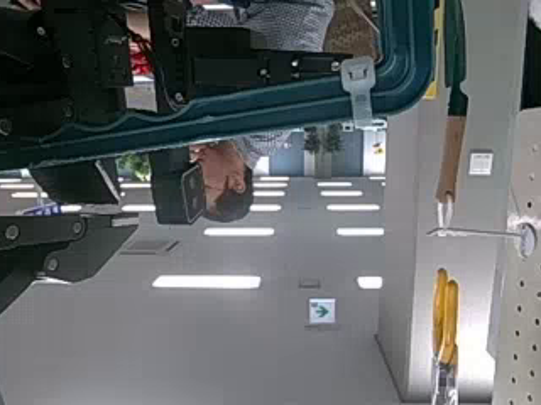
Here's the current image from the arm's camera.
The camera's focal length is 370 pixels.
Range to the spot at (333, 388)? 256 cm
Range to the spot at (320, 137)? 727 cm
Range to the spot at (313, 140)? 723 cm
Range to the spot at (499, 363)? 42 cm
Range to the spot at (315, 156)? 709 cm
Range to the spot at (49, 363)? 306 cm
